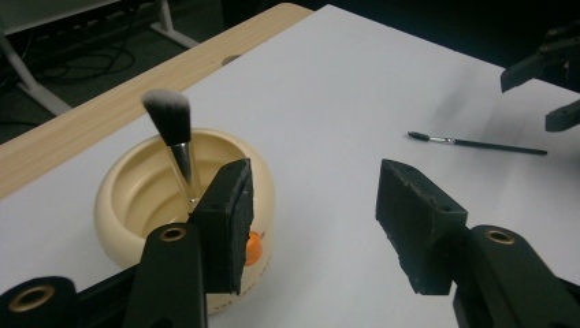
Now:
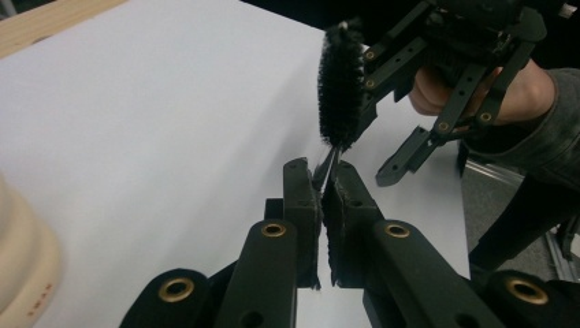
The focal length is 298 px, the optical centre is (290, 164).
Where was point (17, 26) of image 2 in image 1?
[210, 48]
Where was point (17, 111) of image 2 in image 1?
[222, 117]
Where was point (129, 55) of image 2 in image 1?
[295, 75]
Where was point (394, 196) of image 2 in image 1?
[555, 237]
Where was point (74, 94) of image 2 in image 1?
[258, 106]
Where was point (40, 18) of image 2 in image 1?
[225, 41]
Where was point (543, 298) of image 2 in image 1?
on the gripper
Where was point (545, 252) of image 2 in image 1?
out of view
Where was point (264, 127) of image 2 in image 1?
[414, 150]
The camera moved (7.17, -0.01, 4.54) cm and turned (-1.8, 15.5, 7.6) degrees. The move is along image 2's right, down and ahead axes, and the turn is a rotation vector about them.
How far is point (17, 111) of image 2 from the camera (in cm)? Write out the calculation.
Match in image 1: (222, 117)
Lens distortion: small
Without the rotation = (222, 117) rotated by (1.8, -15.5, -7.6) degrees = (121, 118)
Disparity in x = 121 - 17 = 104 px
Pixels from centre = 121 - 290 = -169 px
Depth = (focal length · move right - pixels from centre · move ahead) / disparity = (298 · 7.17 - (-169) · 4.54) / 104 = (2136.66 - (-767.26)) / 104 = 2903.92 / 104 = 27.9 cm
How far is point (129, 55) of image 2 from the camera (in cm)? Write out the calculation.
Match in image 1: (295, 75)
Lens distortion: small
Without the rotation = (295, 75) rotated by (1.8, -15.5, -7.6) degrees = (199, 67)
Disparity in x = 199 - 129 = 70 px
Pixels from centre = 199 - 290 = -91 px
Depth = (focal length · move right - pixels from centre · move ahead) / disparity = (298 · 7.17 - (-91) · 4.54) / 70 = (2136.66 - (-413.14)) / 70 = 2549.8 / 70 = 36.4 cm
